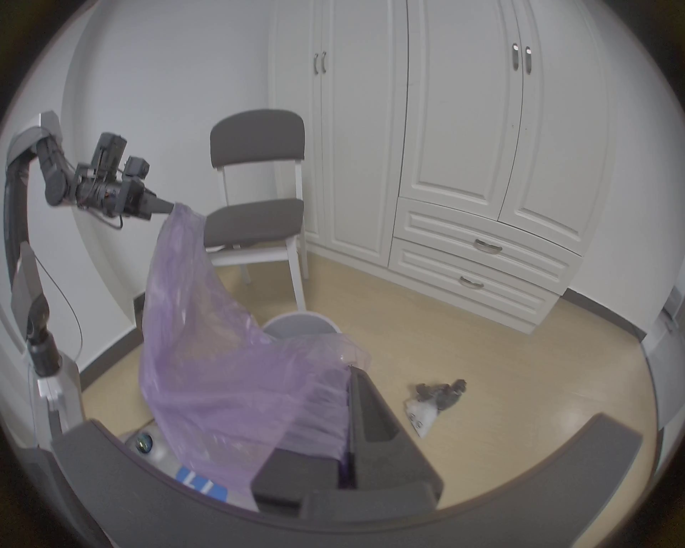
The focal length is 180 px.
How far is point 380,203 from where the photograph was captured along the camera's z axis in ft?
2.572

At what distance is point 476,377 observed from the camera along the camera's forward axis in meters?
0.524

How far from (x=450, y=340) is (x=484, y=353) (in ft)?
0.512

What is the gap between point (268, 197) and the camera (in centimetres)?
128.6

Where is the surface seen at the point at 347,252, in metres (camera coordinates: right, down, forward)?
(0.028, -0.127, 1.044)

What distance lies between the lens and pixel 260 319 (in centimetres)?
76.2

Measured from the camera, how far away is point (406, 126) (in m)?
0.552

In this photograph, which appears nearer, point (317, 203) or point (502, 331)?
point (502, 331)

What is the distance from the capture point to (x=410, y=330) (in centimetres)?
72.1

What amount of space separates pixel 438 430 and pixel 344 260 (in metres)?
0.927

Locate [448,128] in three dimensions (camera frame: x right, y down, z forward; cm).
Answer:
(36.5, -50.4, 47.9)

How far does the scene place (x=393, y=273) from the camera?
3.110 ft

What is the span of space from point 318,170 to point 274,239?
24.38 inches

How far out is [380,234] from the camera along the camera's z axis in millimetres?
862

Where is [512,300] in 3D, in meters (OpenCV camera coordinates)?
(0.734, 0.109, 0.620)

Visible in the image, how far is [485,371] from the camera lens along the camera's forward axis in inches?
21.10

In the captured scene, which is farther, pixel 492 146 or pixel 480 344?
pixel 480 344

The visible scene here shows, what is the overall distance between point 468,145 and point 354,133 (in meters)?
0.454

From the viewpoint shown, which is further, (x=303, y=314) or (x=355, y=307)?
(x=355, y=307)

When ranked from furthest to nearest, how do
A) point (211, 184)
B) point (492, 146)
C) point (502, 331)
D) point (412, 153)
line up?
1. point (211, 184)
2. point (502, 331)
3. point (412, 153)
4. point (492, 146)

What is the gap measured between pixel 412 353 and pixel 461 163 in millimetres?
708

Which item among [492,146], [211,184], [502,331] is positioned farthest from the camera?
[211,184]

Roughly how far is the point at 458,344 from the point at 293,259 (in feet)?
2.293
